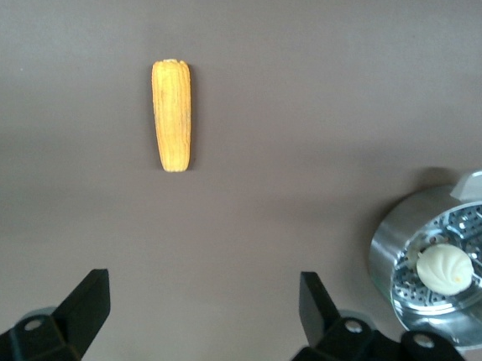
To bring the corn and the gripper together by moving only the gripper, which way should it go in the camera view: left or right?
Left.
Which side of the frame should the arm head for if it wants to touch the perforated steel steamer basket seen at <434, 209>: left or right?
Right.
